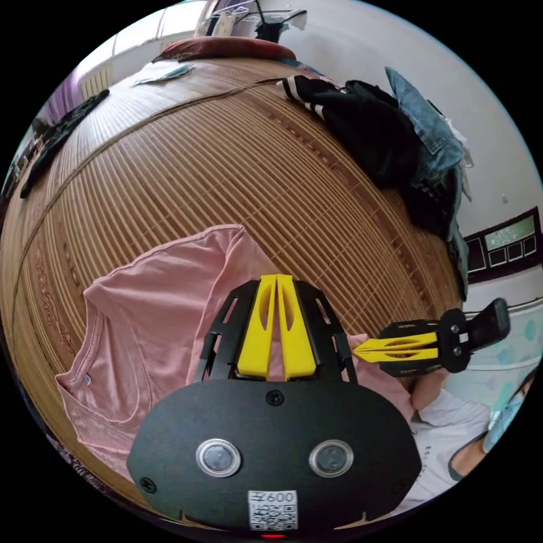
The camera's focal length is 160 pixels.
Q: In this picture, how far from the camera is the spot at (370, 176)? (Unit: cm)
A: 36.5 cm
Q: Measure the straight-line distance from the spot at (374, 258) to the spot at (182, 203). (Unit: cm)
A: 44.0 cm
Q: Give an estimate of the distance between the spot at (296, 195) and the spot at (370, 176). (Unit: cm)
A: 27.6 cm
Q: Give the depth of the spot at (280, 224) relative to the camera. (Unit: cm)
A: 29.0 cm
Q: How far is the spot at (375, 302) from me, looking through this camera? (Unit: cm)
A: 34.1 cm
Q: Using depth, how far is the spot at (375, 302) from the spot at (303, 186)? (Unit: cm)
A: 32.0 cm
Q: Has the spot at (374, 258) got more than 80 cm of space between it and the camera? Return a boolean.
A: false
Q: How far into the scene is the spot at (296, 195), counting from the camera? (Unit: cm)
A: 31.0 cm
